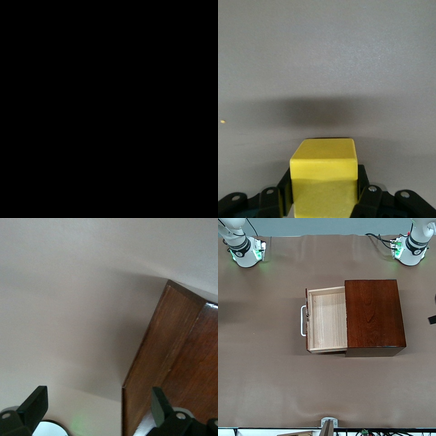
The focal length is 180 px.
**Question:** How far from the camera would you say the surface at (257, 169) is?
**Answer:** 188 millimeters

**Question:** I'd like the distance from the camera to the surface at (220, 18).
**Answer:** 172 millimeters

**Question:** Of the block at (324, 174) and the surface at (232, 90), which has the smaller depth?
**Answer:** the block at (324, 174)

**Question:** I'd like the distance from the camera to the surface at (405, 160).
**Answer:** 175 millimeters

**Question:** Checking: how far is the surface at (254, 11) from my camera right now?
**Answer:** 169 millimeters

